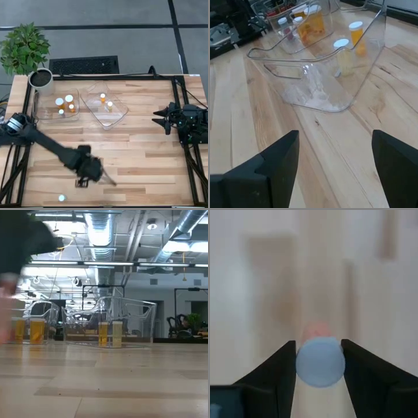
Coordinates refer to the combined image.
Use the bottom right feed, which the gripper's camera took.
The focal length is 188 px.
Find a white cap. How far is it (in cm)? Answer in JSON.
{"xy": [320, 361], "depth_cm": 9.2}
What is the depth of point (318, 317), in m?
0.181
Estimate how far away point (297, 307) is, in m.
0.180
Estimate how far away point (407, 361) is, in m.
0.187
